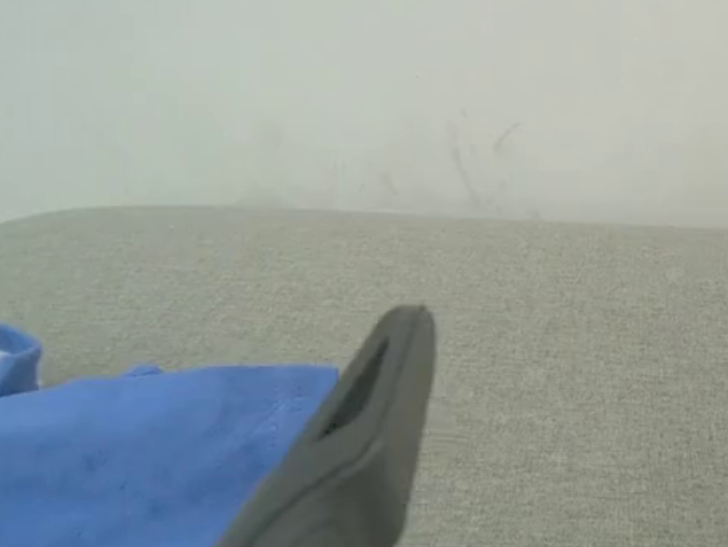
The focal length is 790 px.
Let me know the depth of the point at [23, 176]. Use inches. 29.4in.
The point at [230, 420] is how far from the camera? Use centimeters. 27.8cm.
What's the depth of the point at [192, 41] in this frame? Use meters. 0.623m.
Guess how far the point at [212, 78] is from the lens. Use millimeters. 635mm.
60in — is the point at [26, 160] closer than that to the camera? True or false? True.
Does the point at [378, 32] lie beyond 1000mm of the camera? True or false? False.
